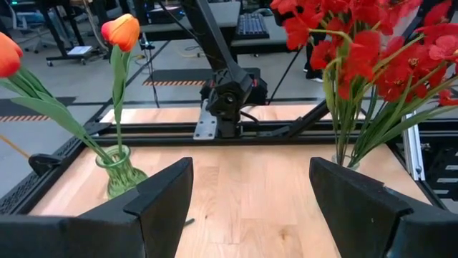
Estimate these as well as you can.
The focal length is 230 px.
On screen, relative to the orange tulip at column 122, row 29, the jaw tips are lower.
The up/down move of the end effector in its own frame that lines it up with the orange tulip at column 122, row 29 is 7.5 centimeters up.
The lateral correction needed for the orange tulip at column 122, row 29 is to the left.
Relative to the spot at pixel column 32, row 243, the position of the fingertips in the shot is higher.
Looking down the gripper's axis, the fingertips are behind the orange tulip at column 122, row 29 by 18.3 centimeters.
